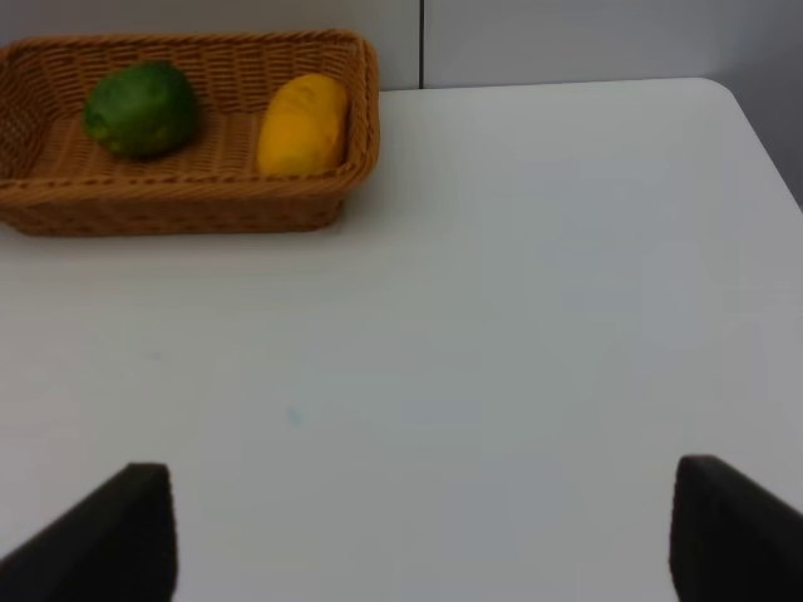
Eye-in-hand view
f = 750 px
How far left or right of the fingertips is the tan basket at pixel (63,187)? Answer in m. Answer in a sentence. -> Measured sideways from the fingers, the position of the tan basket at pixel (63,187) is 0.214 metres left.
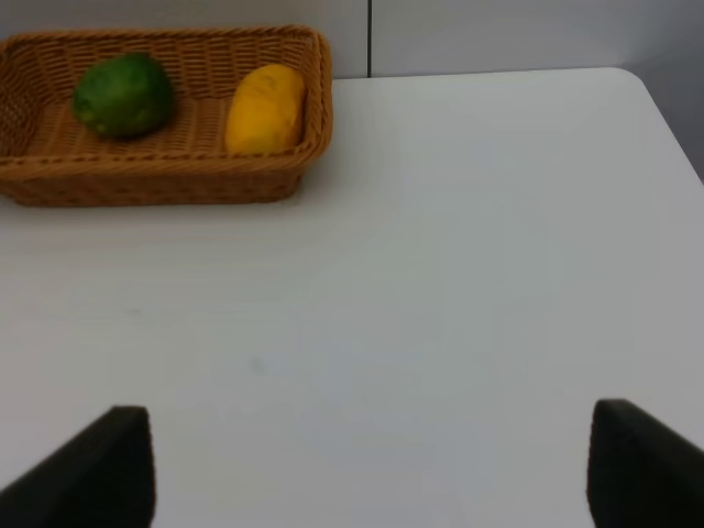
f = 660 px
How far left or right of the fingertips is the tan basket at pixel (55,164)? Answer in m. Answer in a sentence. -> Measured sideways from the fingers, the position of the tan basket at pixel (55,164) is 0.214 metres left.
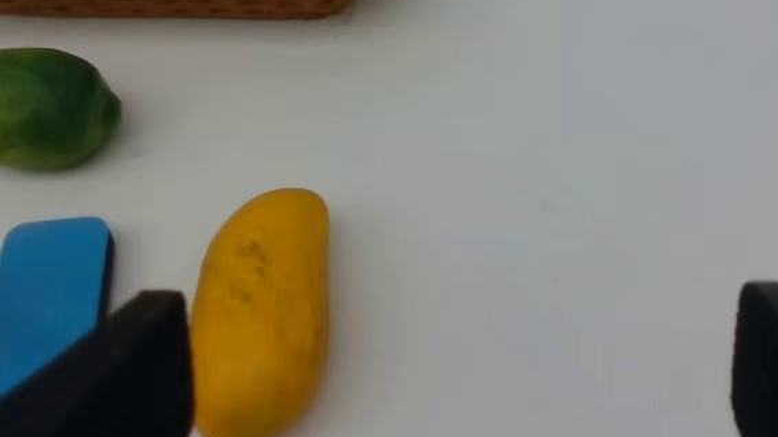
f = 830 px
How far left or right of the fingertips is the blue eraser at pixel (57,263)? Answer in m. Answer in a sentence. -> Measured sideways from the fingers, the position of the blue eraser at pixel (57,263) is 0.187 metres left.
